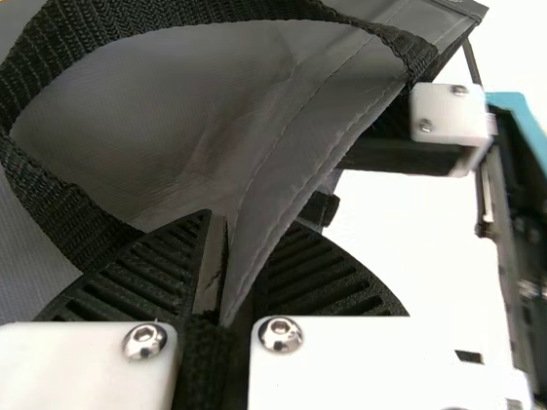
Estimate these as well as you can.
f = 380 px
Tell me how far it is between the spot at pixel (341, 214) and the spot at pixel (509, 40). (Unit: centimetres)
They're about 39.6 centimetres apart.
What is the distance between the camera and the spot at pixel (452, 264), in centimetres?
42.3 centimetres from the camera.
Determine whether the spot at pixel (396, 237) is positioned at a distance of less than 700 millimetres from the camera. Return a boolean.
true
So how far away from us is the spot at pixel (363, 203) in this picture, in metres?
Its depth is about 0.387 metres.
